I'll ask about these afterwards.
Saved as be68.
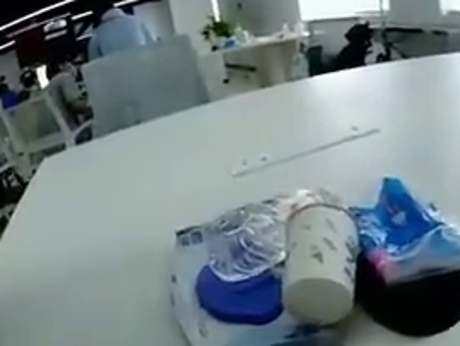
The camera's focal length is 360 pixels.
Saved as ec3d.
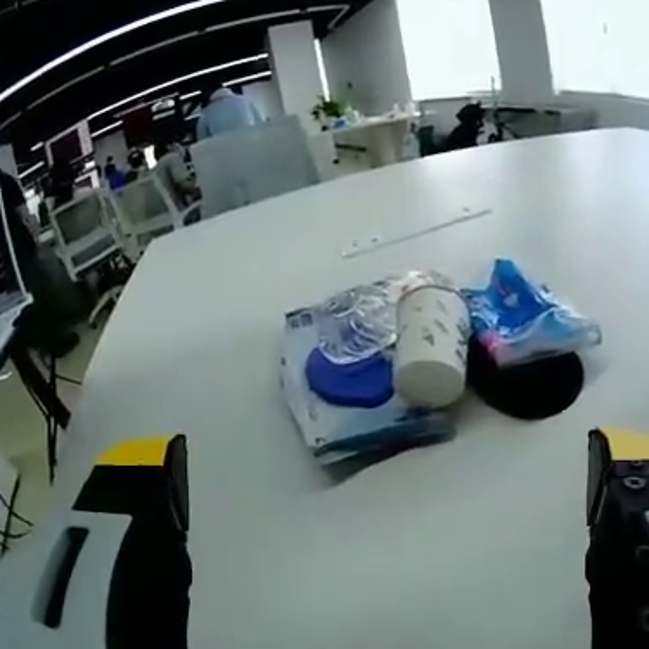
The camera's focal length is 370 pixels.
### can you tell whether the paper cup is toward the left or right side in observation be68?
right

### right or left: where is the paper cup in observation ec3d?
right

